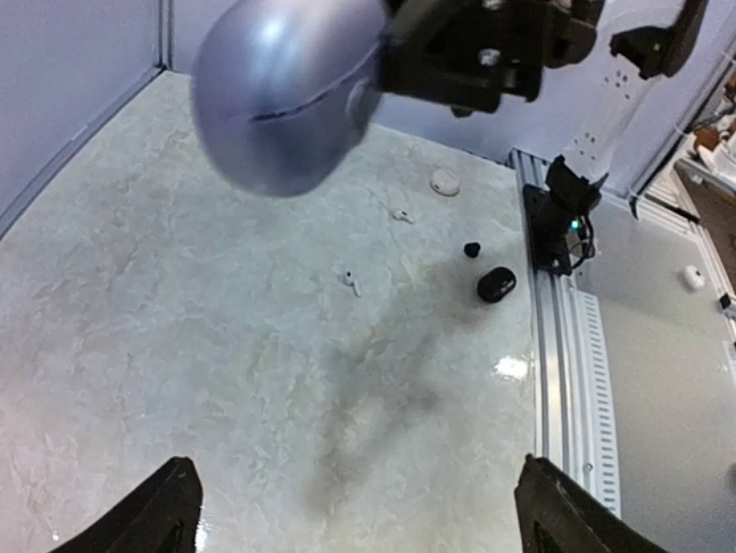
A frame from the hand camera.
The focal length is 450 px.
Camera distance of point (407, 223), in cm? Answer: about 63.9 centimeters
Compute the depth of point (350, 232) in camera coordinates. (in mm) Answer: about 601 millimeters
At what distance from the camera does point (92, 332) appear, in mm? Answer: about 422 millimeters
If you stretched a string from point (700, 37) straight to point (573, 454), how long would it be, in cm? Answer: about 72.6 centimeters
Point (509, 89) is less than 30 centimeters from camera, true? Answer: yes
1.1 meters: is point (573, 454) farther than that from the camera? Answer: no
